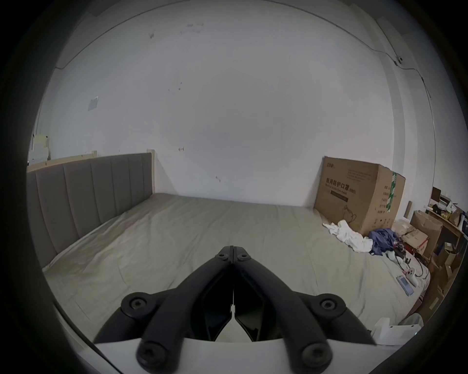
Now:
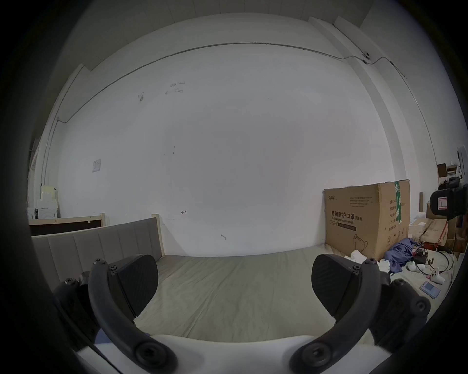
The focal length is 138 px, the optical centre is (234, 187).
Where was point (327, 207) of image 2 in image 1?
[323, 174]
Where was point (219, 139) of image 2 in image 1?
[230, 82]
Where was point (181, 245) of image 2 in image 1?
[173, 184]
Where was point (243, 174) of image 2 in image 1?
[249, 120]
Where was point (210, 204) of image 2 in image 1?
[210, 144]
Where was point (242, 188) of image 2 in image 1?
[245, 133]
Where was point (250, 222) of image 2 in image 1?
[247, 168]
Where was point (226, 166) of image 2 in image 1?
[233, 108]
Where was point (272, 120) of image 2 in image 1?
[289, 76]
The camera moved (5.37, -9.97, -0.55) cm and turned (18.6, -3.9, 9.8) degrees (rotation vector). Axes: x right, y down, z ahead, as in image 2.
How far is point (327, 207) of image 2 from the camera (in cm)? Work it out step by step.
Match in image 1: (323, 174)
Lens distortion: too large to triangulate
Estimated depth ~ 102.9 cm
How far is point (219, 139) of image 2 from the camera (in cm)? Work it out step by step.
Match in image 1: (230, 82)
Lens distortion: too large to triangulate
Estimated depth ~ 116.7 cm
